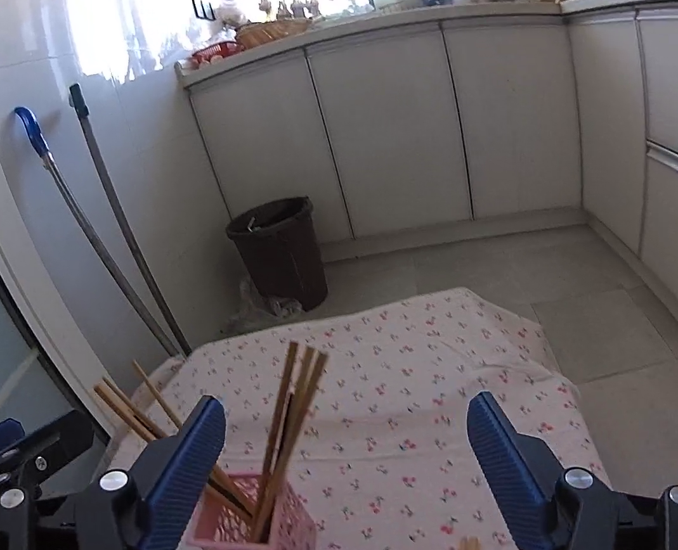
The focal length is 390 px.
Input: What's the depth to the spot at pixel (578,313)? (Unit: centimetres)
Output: 84.9 cm.
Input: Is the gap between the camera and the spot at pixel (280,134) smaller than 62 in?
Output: Yes.
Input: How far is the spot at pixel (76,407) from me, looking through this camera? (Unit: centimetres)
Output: 46.0 cm.
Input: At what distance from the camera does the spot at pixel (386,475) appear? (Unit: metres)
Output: 0.361 m.
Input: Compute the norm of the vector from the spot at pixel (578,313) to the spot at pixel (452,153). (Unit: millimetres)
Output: 605 mm.
